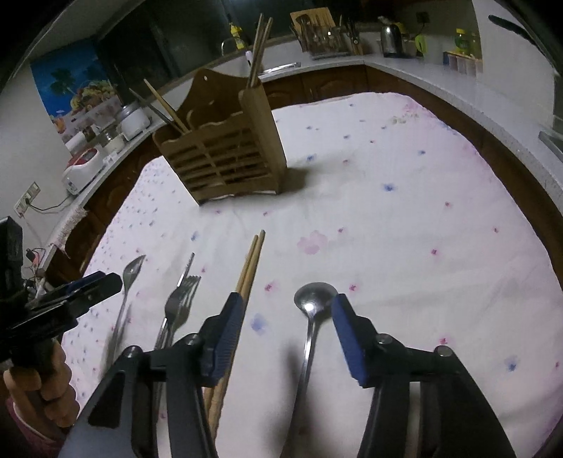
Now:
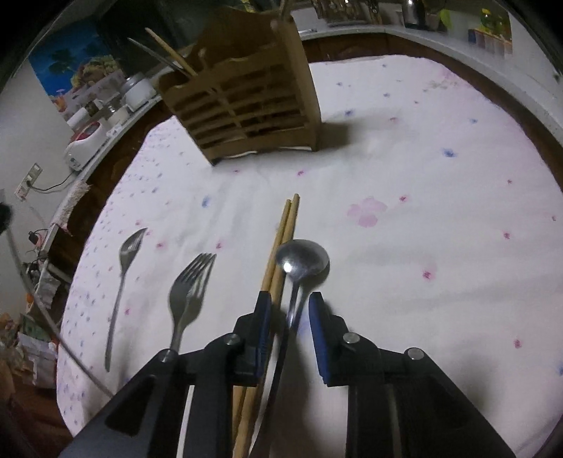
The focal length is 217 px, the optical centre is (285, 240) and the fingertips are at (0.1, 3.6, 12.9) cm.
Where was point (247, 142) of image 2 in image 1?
[226, 188]
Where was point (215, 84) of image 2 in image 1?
[200, 141]
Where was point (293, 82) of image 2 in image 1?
[258, 142]
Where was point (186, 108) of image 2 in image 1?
[177, 158]
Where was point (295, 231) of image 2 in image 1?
[259, 259]
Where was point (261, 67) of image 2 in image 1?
[233, 130]
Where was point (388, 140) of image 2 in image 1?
[338, 181]
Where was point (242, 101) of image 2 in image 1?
[221, 155]
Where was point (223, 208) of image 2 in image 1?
[207, 241]
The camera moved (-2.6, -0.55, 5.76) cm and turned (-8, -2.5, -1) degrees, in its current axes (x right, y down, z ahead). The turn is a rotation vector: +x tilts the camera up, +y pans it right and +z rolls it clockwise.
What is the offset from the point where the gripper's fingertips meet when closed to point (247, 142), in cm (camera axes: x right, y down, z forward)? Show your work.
Same point in image 1: (226, 188)
Lens distortion: small
With the camera's turn undone = (226, 188) rotated by (8, 2.5, 1) degrees = (235, 154)
Parallax in x = 235 − 247 = -12 px
Pixels from centre = 235 − 285 = -50 px
Depth = (focal length × move right − pixels from centre × move ahead) ÷ parallax = (217 × (-2.6) − (-50) × 5.76) ÷ (-12) = (-564.2 − (-288)) ÷ (-12) = -276.2 ÷ (-12) = 23.0 cm
Right of the camera ≈ -4.3 cm
Down from the camera ≈ -11.3 cm
Offset = (right, down, depth) − fingertips = (-4.3, -11.3, 23.0) − (0.1, 3.6, 12.9) = (-4.4, -14.9, 10.1) cm
Would closing now pinch that exact spot? no
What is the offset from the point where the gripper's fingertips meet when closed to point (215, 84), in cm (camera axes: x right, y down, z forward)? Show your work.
Same point in image 1: (200, 141)
Lens distortion: too large to triangulate
Estimated depth ≈ 16.0 cm
Right of the camera ≈ -6.7 cm
Down from the camera ≈ -15.0 cm
Offset = (right, down, depth) − fingertips = (-6.7, -15.0, 16.0) − (0.1, 3.6, 12.9) = (-6.8, -18.6, 3.1) cm
Would closing now pinch that exact spot? no
